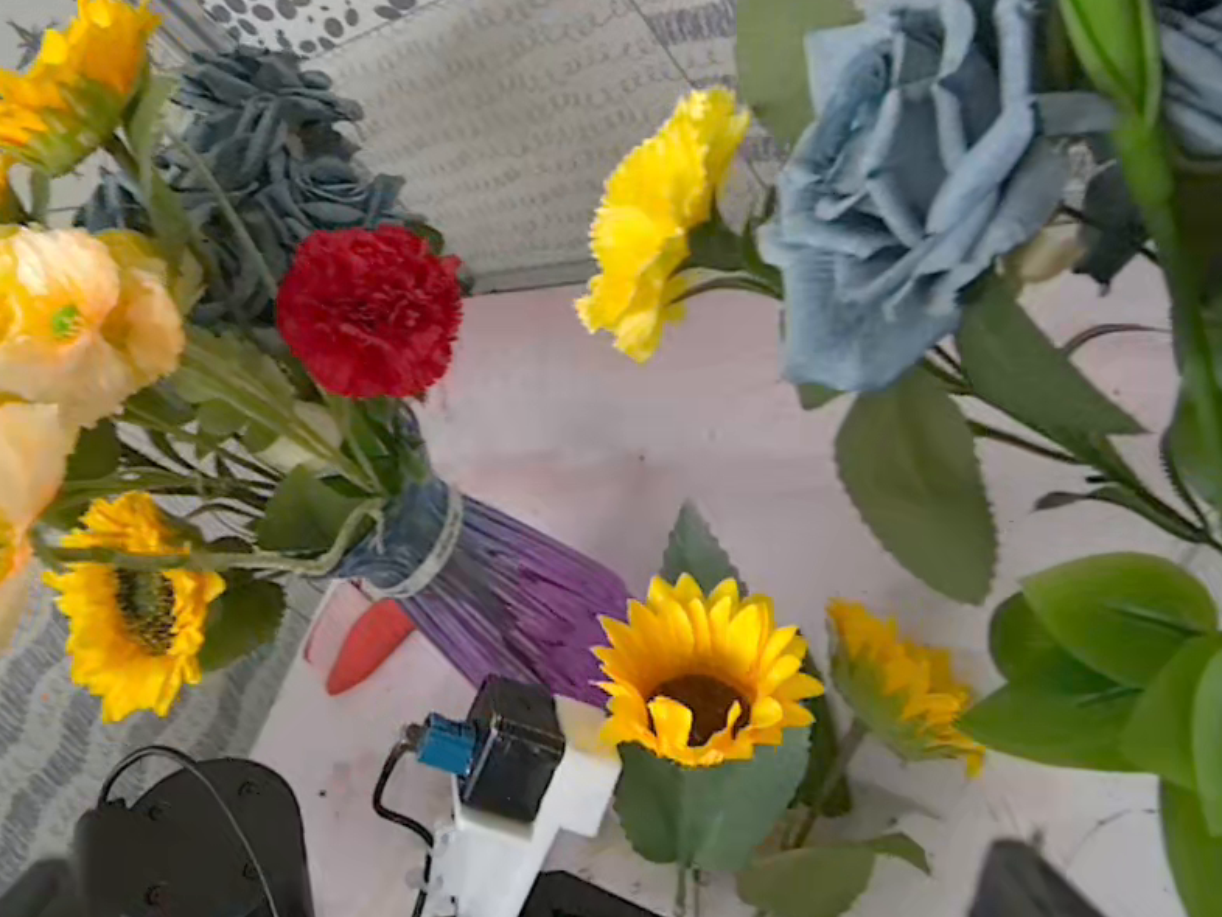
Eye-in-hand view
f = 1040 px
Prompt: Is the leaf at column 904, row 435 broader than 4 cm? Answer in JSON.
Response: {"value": false}

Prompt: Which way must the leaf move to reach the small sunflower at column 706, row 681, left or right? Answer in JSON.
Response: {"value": "left"}

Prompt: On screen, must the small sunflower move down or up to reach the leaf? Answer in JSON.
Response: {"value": "up"}

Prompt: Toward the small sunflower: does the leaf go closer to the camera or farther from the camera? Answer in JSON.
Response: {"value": "farther"}

